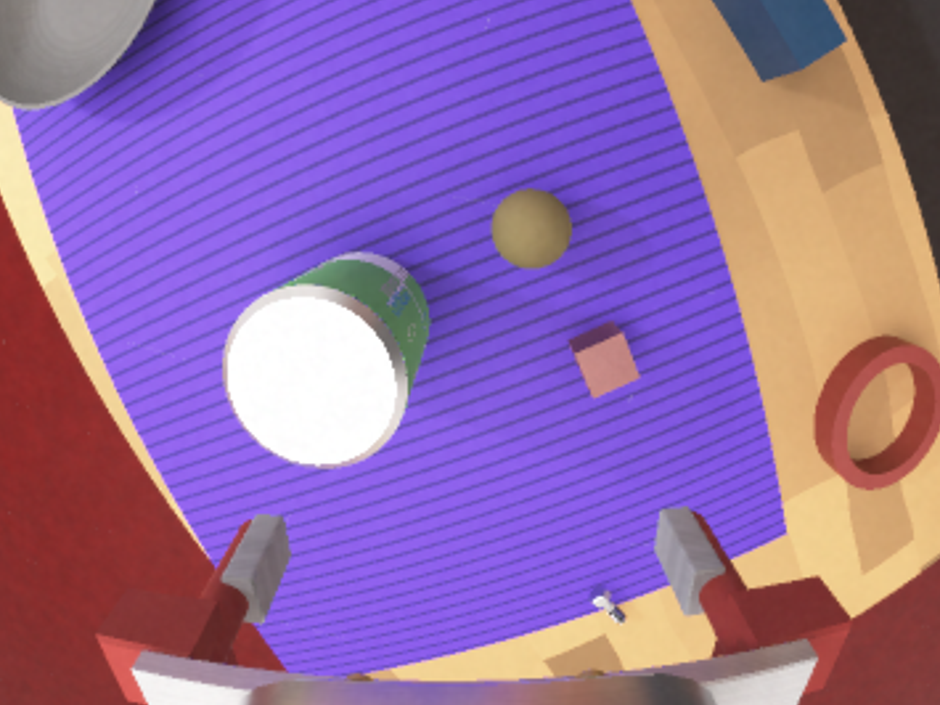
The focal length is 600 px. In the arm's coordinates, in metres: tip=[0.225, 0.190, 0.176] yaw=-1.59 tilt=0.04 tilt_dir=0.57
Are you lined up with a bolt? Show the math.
Bolt: at (607, 602)
Going straight down, the gripper lands at: (476, 334)
Gap right in the image: about 0.082 m
Gap up in the image: about -0.180 m
Image right, in the arm's axes = (cos(yaw), sin(yaw)) = (cos(-1.59), sin(-1.59)) = (-0.019, -1.000)
Image up, in the arm's axes = (-sin(yaw), cos(yaw)) = (1.000, -0.019)
Move = gap right * image right + gap up * image up = 0.082 * (-0.019, -1.000) + (-0.180) * (1.000, -0.019) = (-0.182, -0.079) m
Target = tip + move = (0.225, 0.190) + (-0.182, -0.079) = (0.043, 0.111) m
Length of the move = sqrt((-0.182)^2 + (-0.079)^2) = 0.198 m
Lined up (within 0.02 m)? 0.198 >= 0.02, so no
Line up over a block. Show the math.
Block: at (771, 6)
Going straight down, the gripper lands at: (476, 334)
Gap right in the image: about 0.149 m
Gap up in the image: about 0.172 m
Image right, in the arm's axes = (cos(yaw), sin(yaw)) = (cos(-1.59), sin(-1.59)) = (-0.019, -1.000)
Image up, in the arm's axes = (-sin(yaw), cos(yaw)) = (1.000, -0.019)
Move = gap right * image right + gap up * image up = 0.149 * (-0.019, -1.000) + 0.172 * (1.000, -0.019) = (0.169, -0.152) m
Target = tip + move = (0.225, 0.190) + (0.169, -0.152) = (0.394, 0.038) m
Length of the move = sqrt(0.169^2 + (-0.152)^2) = 0.227 m
Already lined up (within 0.02 m)? 0.227 >= 0.02, so no
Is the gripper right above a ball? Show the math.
Ball: at (530, 229)
Going straight down, the gripper lands at: (476, 334)
Gap right in the image: about 0.026 m
Gap up in the image: about 0.060 m
Image right, in the arm's axes = (cos(yaw), sin(yaw)) = (cos(-1.59), sin(-1.59)) = (-0.019, -1.000)
Image up, in the arm's axes = (-sin(yaw), cos(yaw)) = (1.000, -0.019)
Move = gap right * image right + gap up * image up = 0.026 * (-0.019, -1.000) + 0.060 * (1.000, -0.019) = (0.060, -0.027) m
Target = tip + move = (0.225, 0.190) + (0.060, -0.027) = (0.285, 0.163) m
Length of the move = sqrt(0.060^2 + (-0.027)^2) = 0.066 m
Lined up (within 0.02 m)? 0.066 >= 0.02, so no
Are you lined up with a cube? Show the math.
Cube: at (605, 359)
Going straight down, the gripper lands at: (476, 334)
Gap right in the image: about 0.065 m
Gap up in the image: about -0.008 m
Image right, in the arm's axes = (cos(yaw), sin(yaw)) = (cos(-1.59), sin(-1.59)) = (-0.019, -1.000)
Image up, in the arm's axes = (-sin(yaw), cos(yaw)) = (1.000, -0.019)
Move = gap right * image right + gap up * image up = 0.065 * (-0.019, -1.000) + (-0.008) * (1.000, -0.019) = (-0.009, -0.065) m
Target = tip + move = (0.225, 0.190) + (-0.009, -0.065) = (0.216, 0.125) m
Length of the move = sqrt((-0.009)^2 + (-0.065)^2) = 0.066 m
Lined up (within 0.02 m)? 0.066 >= 0.02, so no
